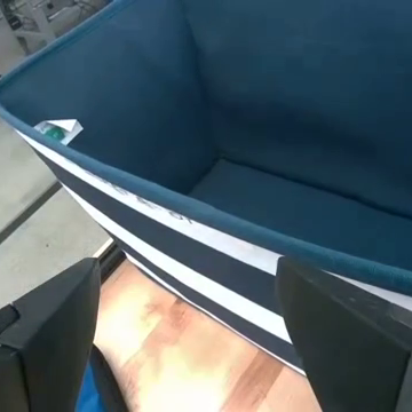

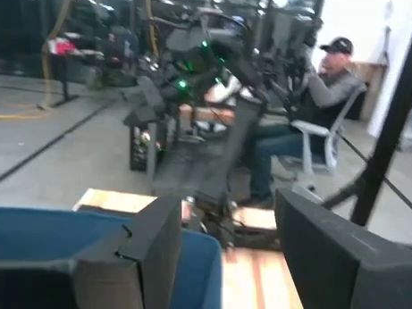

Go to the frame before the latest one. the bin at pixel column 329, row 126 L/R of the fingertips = right
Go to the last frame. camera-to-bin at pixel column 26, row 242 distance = 42.6 cm
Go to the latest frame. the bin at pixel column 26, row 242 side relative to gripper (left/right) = left
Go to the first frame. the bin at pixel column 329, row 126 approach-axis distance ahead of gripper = 29.7 cm
